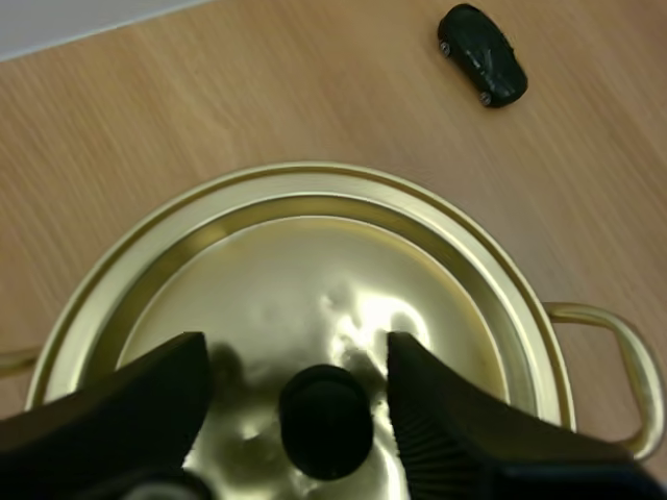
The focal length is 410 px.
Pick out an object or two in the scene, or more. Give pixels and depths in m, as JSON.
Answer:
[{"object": "black knob", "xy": [325, 420], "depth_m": 0.111}]

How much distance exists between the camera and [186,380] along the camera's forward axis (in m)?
0.107

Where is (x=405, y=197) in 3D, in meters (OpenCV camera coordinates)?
(0.024, -0.019, 0.149)

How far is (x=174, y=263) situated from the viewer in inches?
5.38

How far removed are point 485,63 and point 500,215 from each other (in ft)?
0.300

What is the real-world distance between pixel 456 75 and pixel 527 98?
0.049m

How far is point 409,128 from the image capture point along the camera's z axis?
242 mm

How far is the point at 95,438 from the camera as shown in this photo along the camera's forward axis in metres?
0.070

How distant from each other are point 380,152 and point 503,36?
4.09 inches

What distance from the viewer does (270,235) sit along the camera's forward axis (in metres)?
0.146

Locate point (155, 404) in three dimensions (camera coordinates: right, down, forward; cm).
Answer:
(-4.2, 3.6, 9.2)

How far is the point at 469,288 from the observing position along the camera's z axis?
5.85 inches

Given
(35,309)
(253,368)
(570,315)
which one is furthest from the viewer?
(570,315)

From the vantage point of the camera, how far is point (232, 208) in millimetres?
139

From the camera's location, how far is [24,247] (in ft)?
0.641

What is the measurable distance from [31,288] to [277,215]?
136mm

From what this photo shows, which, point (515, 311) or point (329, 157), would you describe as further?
point (329, 157)

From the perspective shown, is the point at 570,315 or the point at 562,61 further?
the point at 562,61
